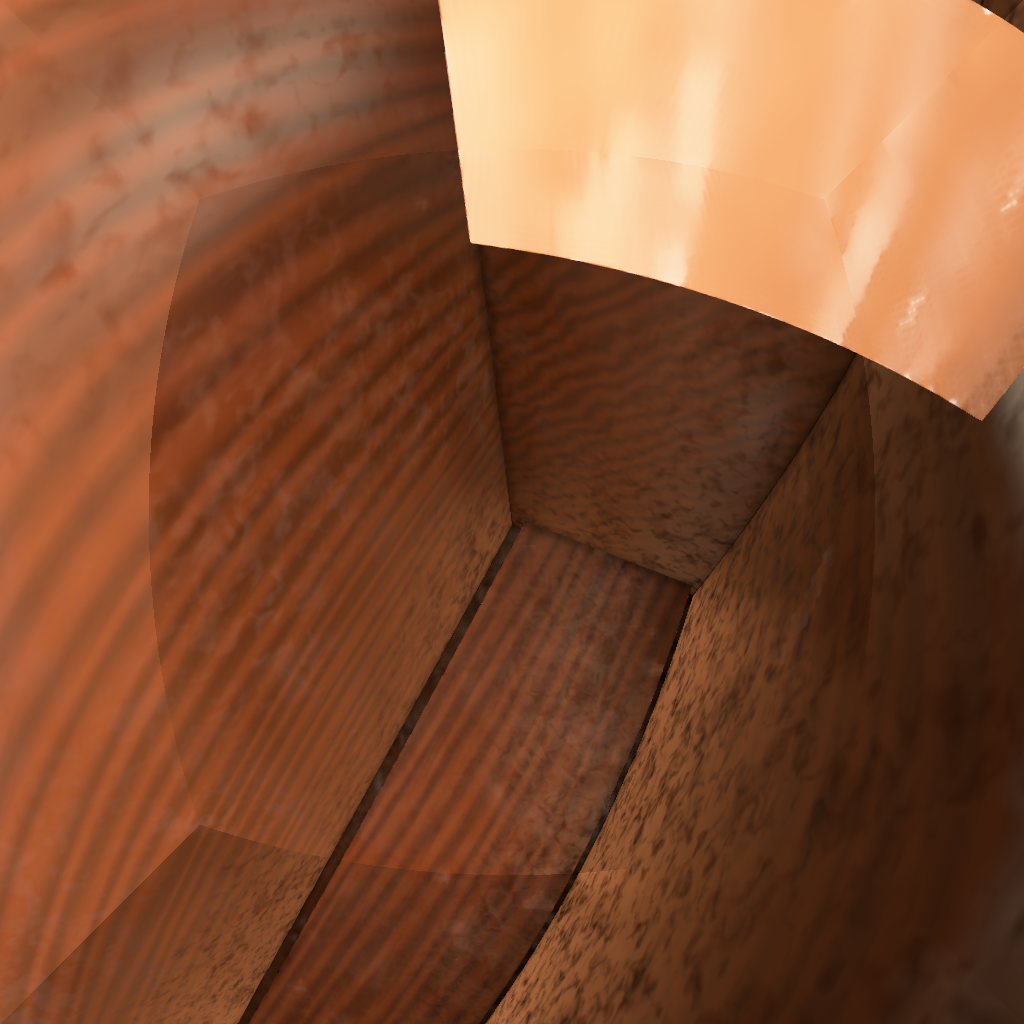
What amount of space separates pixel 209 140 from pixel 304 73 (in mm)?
104

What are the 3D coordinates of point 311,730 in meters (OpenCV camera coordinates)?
(-0.309, 0.336, 0.612)

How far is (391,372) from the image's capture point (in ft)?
1.704

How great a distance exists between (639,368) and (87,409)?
2.121 feet

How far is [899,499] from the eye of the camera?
271mm

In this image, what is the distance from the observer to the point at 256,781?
0.501 metres

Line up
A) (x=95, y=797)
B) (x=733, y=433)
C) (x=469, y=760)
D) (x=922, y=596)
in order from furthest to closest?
1. (x=469, y=760)
2. (x=733, y=433)
3. (x=95, y=797)
4. (x=922, y=596)

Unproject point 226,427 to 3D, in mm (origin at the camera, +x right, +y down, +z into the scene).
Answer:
(-237, -70, 329)

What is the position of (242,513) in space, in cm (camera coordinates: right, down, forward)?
(-24.9, 0.1, 37.8)

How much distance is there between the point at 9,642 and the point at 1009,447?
63.2 cm

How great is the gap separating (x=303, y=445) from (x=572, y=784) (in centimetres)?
85.4

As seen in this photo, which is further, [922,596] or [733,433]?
[733,433]

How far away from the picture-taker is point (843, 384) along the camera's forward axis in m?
0.462

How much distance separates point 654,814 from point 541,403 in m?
0.702

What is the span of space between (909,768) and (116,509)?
20.64 inches

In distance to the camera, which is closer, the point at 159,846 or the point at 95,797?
the point at 95,797

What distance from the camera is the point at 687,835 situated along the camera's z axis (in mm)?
406

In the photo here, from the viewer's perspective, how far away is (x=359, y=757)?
0.816 m

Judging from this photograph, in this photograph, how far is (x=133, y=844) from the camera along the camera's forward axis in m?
0.289

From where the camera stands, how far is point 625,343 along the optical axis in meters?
0.610

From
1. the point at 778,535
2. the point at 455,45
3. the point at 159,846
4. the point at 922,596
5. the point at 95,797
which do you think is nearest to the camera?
the point at 455,45

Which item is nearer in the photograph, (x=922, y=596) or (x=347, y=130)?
(x=922, y=596)

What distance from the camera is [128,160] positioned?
0.152 m
